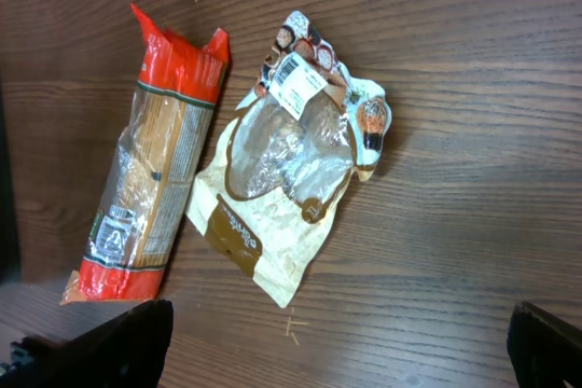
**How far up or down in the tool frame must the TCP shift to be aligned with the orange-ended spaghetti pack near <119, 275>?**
down: 148 millimetres

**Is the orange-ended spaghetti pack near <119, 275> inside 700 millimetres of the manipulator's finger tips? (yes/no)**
yes

